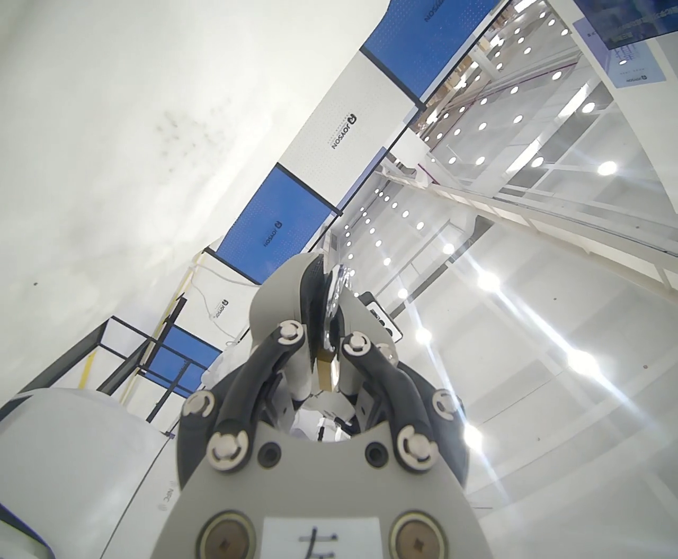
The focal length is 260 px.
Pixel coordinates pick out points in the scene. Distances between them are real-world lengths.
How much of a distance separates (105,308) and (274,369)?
0.964 ft

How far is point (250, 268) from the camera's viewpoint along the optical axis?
316.6 centimetres

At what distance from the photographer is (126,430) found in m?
0.352

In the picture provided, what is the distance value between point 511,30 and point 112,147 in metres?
7.909

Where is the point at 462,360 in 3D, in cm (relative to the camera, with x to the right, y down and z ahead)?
(223.1, 137.2, 419.6)

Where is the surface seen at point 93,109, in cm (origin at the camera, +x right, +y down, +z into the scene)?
(-10.4, -7.5, 10.2)

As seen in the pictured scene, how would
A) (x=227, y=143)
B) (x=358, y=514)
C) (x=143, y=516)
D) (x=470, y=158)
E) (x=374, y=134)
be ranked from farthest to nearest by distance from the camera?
(x=470, y=158)
(x=374, y=134)
(x=143, y=516)
(x=227, y=143)
(x=358, y=514)

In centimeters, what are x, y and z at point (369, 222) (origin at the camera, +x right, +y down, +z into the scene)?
(109.6, -155.5, 687.0)

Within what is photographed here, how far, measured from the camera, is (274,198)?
9.135 feet

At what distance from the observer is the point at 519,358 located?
11.984ft

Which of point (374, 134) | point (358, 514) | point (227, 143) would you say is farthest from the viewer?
point (374, 134)

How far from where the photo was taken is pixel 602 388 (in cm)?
302.3

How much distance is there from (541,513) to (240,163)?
525.4 cm

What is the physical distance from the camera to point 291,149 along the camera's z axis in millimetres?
2565

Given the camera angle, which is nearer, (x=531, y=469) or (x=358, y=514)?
(x=358, y=514)

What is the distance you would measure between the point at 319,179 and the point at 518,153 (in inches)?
144.52

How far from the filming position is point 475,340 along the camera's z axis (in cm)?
413.8

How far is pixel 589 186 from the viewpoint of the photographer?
325.1cm

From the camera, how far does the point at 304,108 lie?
44.0 cm

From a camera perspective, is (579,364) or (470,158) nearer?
(579,364)

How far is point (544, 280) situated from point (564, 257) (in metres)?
0.445

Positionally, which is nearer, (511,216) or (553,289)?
(553,289)

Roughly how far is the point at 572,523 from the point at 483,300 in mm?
3149
